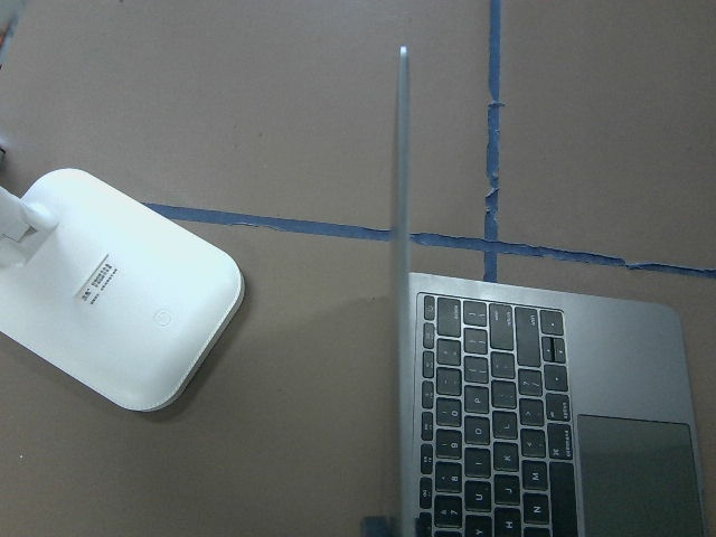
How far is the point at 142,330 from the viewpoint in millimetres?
342

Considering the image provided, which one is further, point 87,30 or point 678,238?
point 87,30

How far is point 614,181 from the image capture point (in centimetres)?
41.3

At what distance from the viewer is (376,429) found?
34.8 cm

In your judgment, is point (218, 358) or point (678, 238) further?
point (678, 238)

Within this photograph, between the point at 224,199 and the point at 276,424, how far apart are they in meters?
0.170

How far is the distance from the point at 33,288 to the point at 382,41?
329mm

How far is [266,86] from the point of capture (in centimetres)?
42.5

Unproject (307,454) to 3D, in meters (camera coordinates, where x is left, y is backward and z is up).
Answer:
(0.034, -0.341, -0.120)

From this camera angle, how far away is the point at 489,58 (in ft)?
1.453

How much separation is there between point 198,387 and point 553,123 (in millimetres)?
342

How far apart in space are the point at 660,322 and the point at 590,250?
71 mm

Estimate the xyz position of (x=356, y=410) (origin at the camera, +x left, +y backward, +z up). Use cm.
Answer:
(0.1, -35.1, -9.4)

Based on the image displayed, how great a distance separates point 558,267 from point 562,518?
0.172 m

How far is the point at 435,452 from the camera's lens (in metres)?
0.339

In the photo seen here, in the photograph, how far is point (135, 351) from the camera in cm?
33.9

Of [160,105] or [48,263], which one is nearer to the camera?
[48,263]

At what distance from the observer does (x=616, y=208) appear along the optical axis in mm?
406

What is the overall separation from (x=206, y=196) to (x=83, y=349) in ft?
0.449

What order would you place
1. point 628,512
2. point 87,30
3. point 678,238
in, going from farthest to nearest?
1. point 87,30
2. point 678,238
3. point 628,512

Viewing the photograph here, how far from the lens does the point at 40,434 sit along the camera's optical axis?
337 millimetres

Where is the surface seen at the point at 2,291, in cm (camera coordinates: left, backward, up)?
(23.7, -34.5, -1.3)

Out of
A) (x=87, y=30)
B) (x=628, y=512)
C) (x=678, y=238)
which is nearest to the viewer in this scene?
(x=628, y=512)
